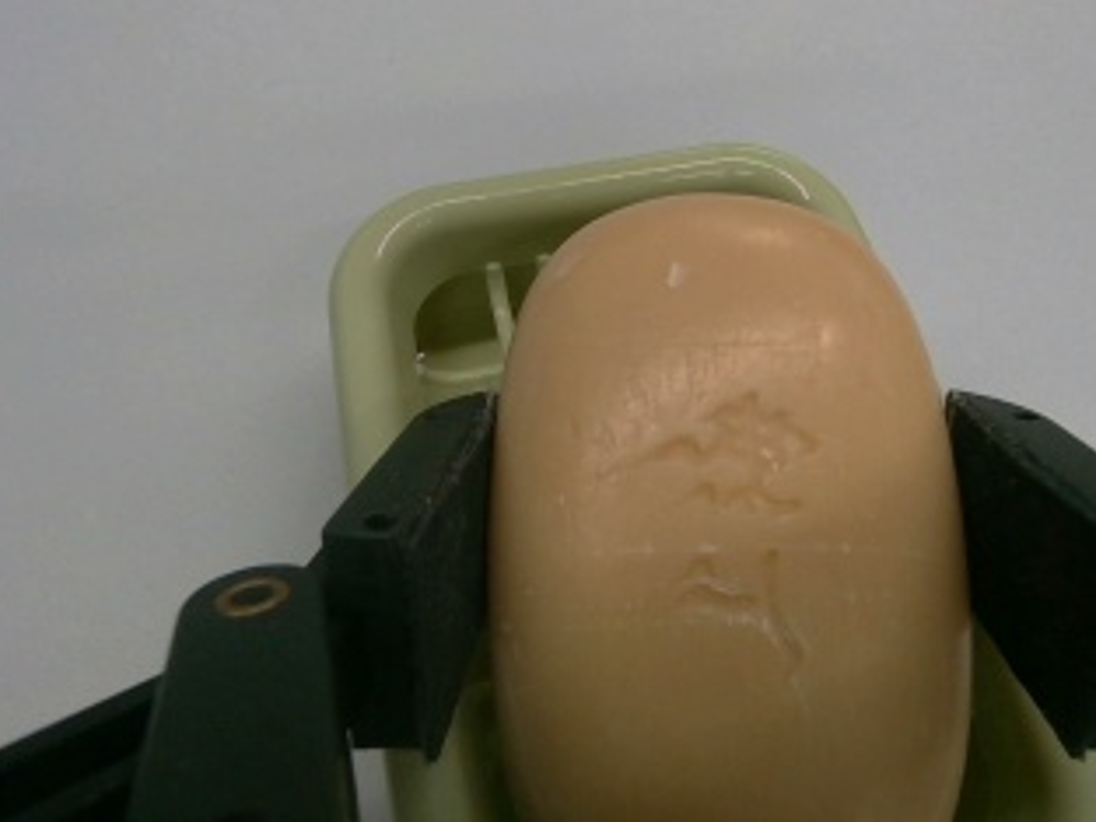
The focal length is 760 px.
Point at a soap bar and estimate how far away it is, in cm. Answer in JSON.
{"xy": [730, 617], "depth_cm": 7.3}
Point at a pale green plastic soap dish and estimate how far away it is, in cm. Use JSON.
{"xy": [446, 253], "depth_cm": 12.0}
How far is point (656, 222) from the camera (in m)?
0.089
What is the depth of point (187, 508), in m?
0.126
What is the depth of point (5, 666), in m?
0.114
